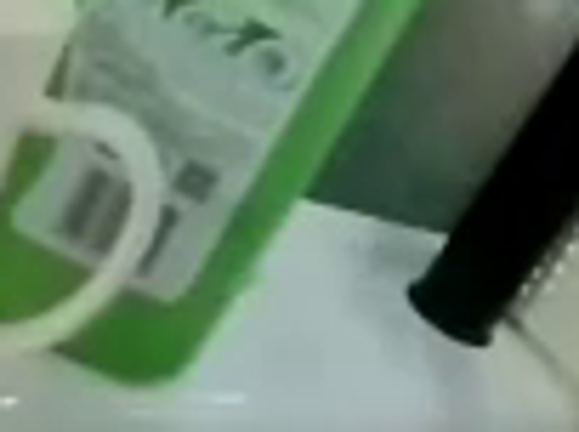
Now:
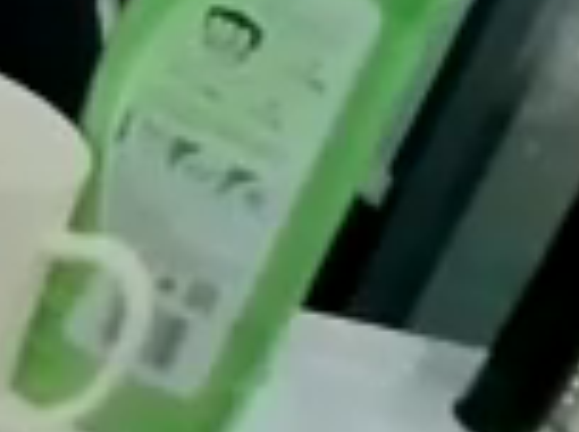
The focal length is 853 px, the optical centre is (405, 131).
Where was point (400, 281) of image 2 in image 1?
hidden
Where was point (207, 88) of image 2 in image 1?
out of view
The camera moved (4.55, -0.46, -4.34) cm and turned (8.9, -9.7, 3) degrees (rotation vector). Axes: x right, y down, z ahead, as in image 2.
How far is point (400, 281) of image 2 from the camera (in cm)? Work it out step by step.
In image 1: hidden, so can't triangulate
Depth ≈ 133.6 cm
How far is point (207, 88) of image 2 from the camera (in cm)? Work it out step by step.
In image 1: out of view, so can't triangulate
Depth ≈ 23.4 cm
